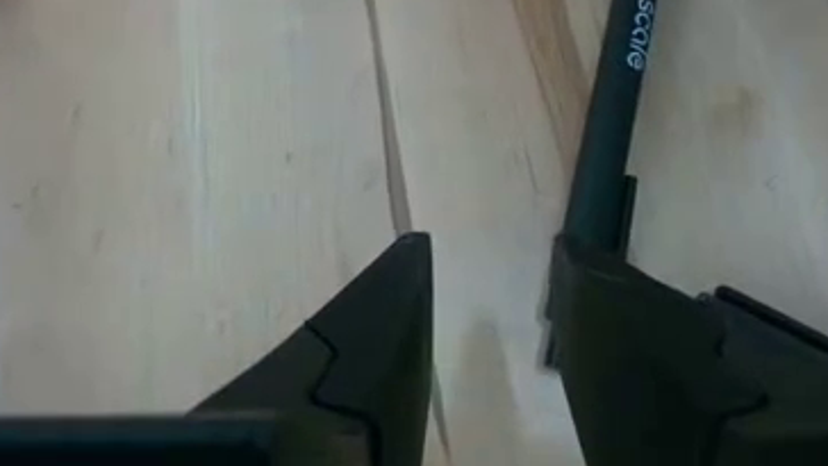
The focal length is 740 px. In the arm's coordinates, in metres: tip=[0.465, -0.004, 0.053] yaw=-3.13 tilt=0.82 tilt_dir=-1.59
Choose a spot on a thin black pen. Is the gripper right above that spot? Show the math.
Thin black pen: pixel (631, 17)
Where the gripper would land: (471, 324)
Gap right in the picture ≈ 0.038 m
Gap up in the picture ≈ 0.068 m
Picture right, in the arm's axes = (cos(yaw), sin(yaw)) = (cos(-3.13), sin(-3.13)) = (-1.000, -0.012)
Picture up, in the arm's axes = (-sin(yaw), cos(yaw)) = (0.012, -1.000)
Move = gap right × picture right + gap up × picture up = 0.038 × (-1.000, -0.012) + 0.068 × (0.012, -1.000) = (-0.037, -0.068) m
New position = tip + move = (0.465, -0.004) + (-0.037, -0.068) = (0.428, -0.072) m
Distance to move = √((-0.037)² + (-0.068)²) = 0.077 m
Lined up (within 0.02 m)? 0.077 ≥ 0.02, so no
